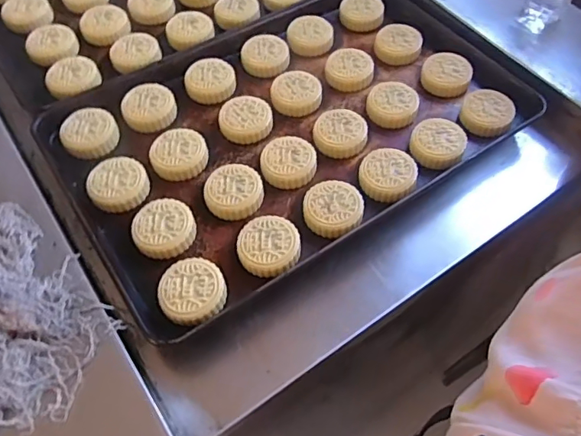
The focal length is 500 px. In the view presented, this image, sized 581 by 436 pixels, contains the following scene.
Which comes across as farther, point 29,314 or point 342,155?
point 342,155

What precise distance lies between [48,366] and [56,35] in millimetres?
512

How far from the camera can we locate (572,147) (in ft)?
2.266

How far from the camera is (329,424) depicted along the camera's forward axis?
1233 mm

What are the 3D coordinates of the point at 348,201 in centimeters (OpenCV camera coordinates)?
(7.1, -1.9, 59.9)

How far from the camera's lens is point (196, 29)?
788mm

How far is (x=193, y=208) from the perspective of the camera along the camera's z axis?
62.8cm

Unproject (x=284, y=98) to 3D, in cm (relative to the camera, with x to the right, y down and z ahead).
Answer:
(-0.8, -16.9, 71.1)

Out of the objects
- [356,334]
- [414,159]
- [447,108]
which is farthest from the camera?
[447,108]

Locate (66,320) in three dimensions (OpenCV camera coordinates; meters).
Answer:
(-0.223, 0.102, 0.515)

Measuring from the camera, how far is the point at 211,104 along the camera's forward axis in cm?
73.8

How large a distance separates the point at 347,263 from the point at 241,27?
0.427 metres

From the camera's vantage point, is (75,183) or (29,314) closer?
(29,314)

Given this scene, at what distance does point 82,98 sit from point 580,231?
3.304 feet

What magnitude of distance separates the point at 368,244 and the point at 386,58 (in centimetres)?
32.3

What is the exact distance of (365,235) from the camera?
62.0cm

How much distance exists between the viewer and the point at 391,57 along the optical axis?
0.766 m

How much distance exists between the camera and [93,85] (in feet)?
2.401

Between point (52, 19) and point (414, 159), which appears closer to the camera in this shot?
point (414, 159)

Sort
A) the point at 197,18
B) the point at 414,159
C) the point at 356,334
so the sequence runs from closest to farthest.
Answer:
the point at 356,334 → the point at 414,159 → the point at 197,18

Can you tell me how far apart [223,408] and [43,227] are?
28.8 cm

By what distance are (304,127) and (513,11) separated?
398 millimetres

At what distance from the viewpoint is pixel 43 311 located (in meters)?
0.509
